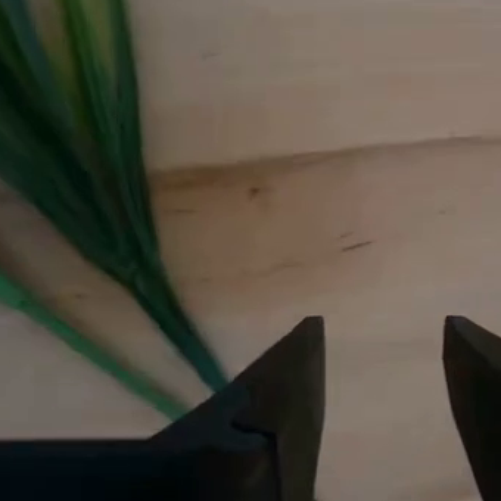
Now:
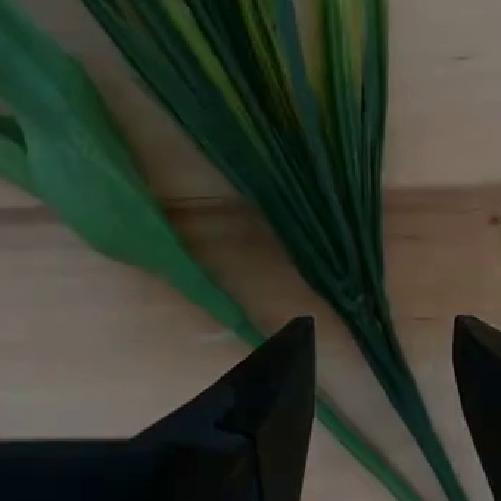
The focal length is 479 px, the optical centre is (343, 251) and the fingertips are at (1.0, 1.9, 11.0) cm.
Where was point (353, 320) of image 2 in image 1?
[132, 285]
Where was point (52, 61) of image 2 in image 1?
out of view
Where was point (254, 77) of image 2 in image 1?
[0, 74]
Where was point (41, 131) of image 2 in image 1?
out of view
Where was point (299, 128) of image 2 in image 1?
[51, 116]
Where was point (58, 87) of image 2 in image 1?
out of view
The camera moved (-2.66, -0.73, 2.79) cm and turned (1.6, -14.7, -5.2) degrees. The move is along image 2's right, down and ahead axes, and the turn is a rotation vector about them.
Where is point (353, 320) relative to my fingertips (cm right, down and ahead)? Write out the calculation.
Match in image 1: (132, 285)
Lens distortion: small
With the camera's turn undone = (132, 285) rotated by (-1.6, 14.7, 5.2) degrees = (264, 283)
Shift in x = 264 - 353 = -89 px
Pixels from centre = 264 - 343 = -79 px
Depth = (focal length * move right - pixels from centre * move ahead) / shift = (479 * (-2.66) - (-79) * 2.79) / (-89) = (-1274.14 - (-220.41)) / (-89) = -1053.73 / (-89) = 11.8 cm
Right of the camera = (x - centre x) * depth / focal length = (353 - 343) * 11.8 / 479 = 0.2 cm
Down from the camera = (y - centre y) * depth / focal length = (320 - 251) * 11.8 / 479 = 1.7 cm
From the fingertips = (right, down, depth) - fingertips = (0.2, 1.7, 11.8) - (1.0, 1.9, 11.0) = (-0.8, -0.2, 0.8) cm
Would closing now pinch that exact spot? maybe
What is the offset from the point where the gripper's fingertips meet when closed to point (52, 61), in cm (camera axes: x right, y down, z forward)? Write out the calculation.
Match in image 1: out of view, so can't triangulate
Depth ≈ 10.3 cm
Right of the camera = (x - centre x) * depth / focal length = (52 - 343) * 10.3 / 479 = -6.3 cm
Down from the camera = (y - centre y) * depth / focal length = (61 - 251) * 10.3 / 479 = -4.1 cm
From the fingertips = (right, down, depth) - fingertips = (-6.3, -4.1, 10.3) - (1.0, 1.9, 11.0) = (-7.3, -6.0, -0.7) cm
Would closing now pinch that exact spot? no
